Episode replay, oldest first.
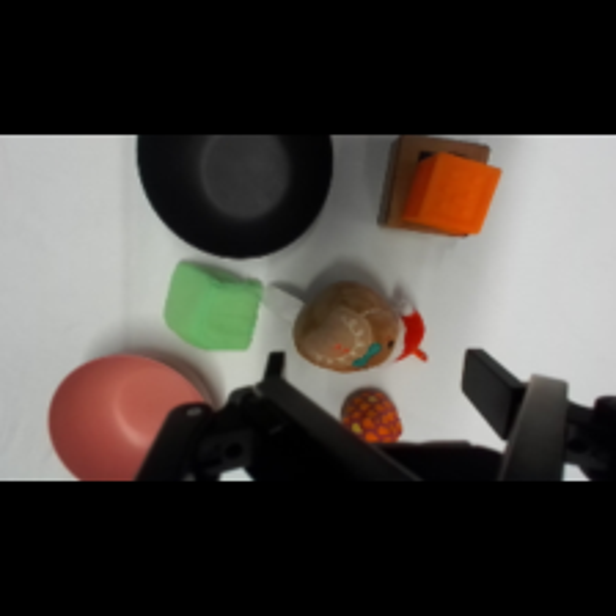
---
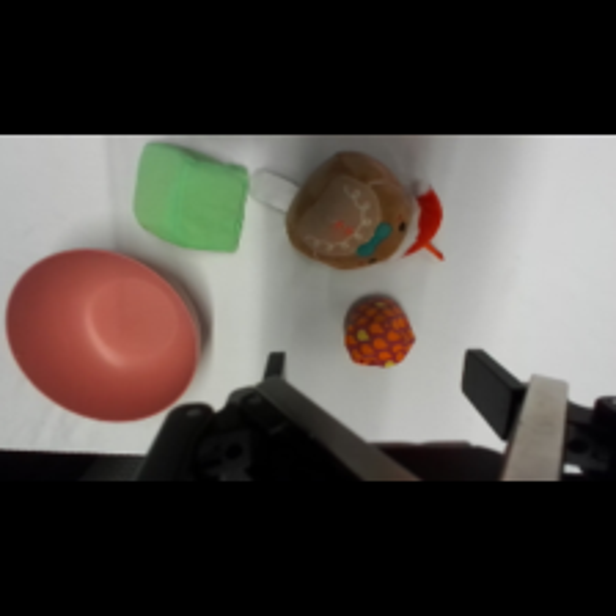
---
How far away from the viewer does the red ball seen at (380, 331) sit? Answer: 31.6 centimetres
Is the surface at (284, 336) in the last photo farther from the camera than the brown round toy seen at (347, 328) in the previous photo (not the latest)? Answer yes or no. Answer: yes
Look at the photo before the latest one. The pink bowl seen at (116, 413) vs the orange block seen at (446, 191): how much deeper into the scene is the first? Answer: 12.5 centimetres
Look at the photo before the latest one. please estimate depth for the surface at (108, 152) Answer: 35.0 centimetres
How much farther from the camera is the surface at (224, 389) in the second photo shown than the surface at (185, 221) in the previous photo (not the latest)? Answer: 6.6 centimetres
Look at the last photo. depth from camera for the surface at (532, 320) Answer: 37.4 centimetres
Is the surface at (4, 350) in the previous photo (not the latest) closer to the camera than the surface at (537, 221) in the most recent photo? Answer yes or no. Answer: no
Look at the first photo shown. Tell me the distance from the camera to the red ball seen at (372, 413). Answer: 37.0 centimetres
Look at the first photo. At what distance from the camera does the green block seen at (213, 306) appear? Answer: 34.3 centimetres
